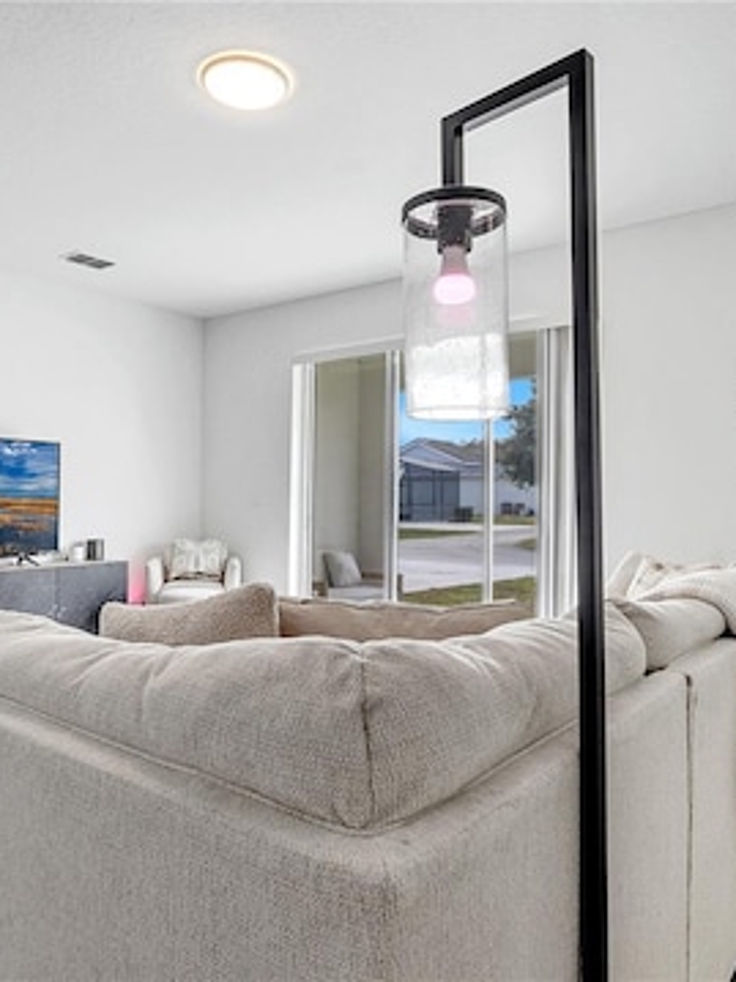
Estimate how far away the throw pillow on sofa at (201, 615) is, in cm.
141.0
